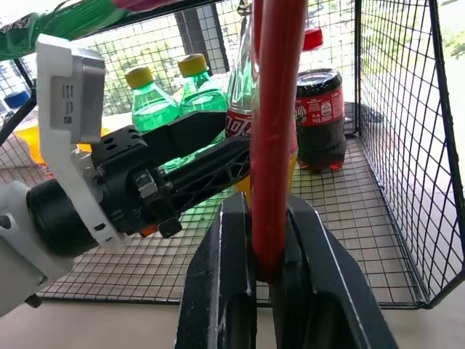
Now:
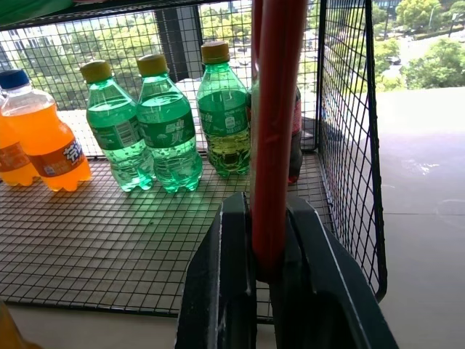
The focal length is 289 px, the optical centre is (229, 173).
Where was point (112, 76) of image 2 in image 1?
[153, 80]
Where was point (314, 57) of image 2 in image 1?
[351, 38]
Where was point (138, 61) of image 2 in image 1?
[178, 62]
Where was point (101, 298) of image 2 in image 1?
[170, 291]
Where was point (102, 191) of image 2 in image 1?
hidden
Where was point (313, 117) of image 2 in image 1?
[352, 100]
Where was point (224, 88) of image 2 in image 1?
hidden
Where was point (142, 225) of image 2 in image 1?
[194, 221]
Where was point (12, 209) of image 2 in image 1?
hidden
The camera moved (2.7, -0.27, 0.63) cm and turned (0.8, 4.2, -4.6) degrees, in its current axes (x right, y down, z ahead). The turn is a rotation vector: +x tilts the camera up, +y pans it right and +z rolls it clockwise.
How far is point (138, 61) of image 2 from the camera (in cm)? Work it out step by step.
Same point in image 1: (178, 62)
Lens distortion: small
With the camera's turn undone = (178, 62) rotated by (-0.8, -4.2, 4.6) degrees = (165, 60)
Shift in x = 165 - 138 = 27 px
Pixels from centre = 165 - 229 = -64 px
Depth = (focal length * move right - pixels from centre * move ahead) / shift = (289 * 2.7 - (-64) * 0.63) / 27 = (780.3 - (-40.32)) / 27 = 820.62 / 27 = 30.4 cm
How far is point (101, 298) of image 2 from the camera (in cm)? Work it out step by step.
Same point in image 1: (170, 291)
Lens distortion: small
With the camera's turn undone = (170, 291) rotated by (-0.8, -4.2, 4.6) degrees = (137, 292)
Shift in x = 137 - 101 = 36 px
Pixels from centre = 137 - 229 = -92 px
Depth = (focal length * move right - pixels from centre * move ahead) / shift = (289 * 2.7 - (-92) * 0.63) / 36 = (780.3 - (-57.96)) / 36 = 838.26 / 36 = 23.3 cm
